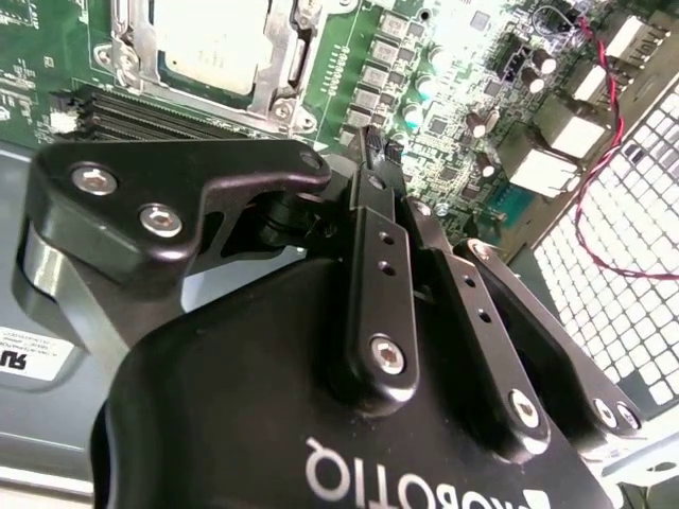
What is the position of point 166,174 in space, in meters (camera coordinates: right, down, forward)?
(-0.035, -0.016, 0.086)

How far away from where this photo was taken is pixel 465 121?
0.640 ft

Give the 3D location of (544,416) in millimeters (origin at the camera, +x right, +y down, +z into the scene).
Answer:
(39, 30, 77)

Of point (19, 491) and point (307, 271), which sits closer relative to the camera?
point (307, 271)

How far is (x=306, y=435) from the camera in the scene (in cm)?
6.1

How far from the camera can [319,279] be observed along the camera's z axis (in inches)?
3.58

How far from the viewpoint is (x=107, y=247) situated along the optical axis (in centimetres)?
7.0

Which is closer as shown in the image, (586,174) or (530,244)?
(586,174)

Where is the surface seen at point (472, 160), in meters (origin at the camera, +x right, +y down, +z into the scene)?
(0.067, -0.046, 0.208)

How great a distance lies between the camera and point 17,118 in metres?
0.208

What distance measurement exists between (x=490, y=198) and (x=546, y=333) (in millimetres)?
126

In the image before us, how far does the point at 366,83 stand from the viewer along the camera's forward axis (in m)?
0.184

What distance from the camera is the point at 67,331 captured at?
0.084 meters

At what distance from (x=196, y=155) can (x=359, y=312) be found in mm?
53

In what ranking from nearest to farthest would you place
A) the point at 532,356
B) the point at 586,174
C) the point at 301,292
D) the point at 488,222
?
the point at 301,292 → the point at 532,356 → the point at 586,174 → the point at 488,222

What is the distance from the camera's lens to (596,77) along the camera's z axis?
0.165 meters

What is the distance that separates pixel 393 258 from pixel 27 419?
12.8 cm

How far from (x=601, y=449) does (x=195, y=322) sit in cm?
8.6

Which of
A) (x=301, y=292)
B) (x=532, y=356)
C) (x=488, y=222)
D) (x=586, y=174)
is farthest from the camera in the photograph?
(x=488, y=222)

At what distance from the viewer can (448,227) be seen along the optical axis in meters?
0.236

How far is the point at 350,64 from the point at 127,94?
10.6 cm

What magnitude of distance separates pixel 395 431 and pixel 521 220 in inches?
6.70

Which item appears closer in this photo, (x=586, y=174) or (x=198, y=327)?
(x=198, y=327)
